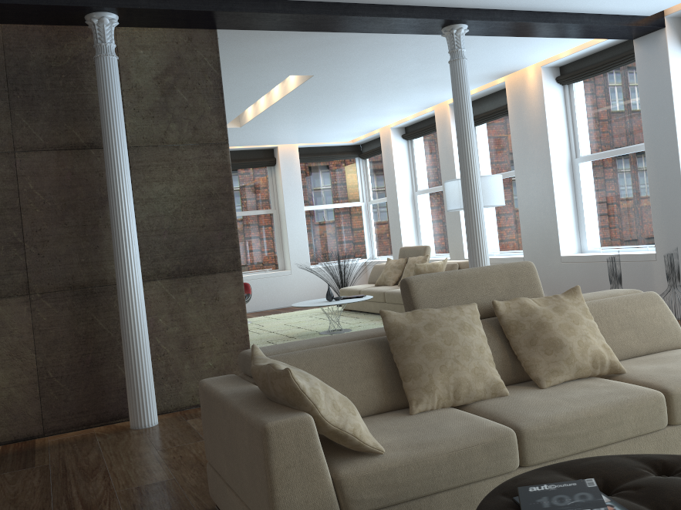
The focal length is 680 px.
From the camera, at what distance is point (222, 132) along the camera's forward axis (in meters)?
5.32

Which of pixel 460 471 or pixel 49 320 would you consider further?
pixel 49 320

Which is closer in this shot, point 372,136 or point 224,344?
point 224,344

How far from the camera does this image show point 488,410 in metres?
2.89

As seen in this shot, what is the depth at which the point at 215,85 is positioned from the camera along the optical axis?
5305 millimetres

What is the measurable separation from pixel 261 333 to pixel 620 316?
20.0 feet

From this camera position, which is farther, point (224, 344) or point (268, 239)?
point (268, 239)

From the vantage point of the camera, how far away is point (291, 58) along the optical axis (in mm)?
6721

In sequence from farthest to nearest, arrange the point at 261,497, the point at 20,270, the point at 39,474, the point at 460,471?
the point at 20,270 → the point at 39,474 → the point at 460,471 → the point at 261,497

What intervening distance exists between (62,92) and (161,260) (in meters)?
1.40

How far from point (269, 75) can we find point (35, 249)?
3482 millimetres

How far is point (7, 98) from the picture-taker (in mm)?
4704

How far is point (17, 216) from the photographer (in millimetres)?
4718

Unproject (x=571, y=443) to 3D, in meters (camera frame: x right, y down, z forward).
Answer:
(0.91, 0.74, 2.74)

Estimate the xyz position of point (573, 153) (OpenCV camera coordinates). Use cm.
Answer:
(287, -125, 846)

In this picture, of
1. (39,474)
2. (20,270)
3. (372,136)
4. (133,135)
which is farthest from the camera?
(372,136)

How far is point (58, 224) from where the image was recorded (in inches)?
190

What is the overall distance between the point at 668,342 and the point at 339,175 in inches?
403

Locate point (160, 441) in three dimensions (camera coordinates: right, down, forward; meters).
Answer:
(-1.14, 1.19, 4.35)

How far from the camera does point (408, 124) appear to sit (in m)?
11.7

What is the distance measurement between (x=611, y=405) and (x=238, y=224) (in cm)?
1034

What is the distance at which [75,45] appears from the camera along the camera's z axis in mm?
4892

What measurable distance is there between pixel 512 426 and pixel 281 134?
9.18 metres
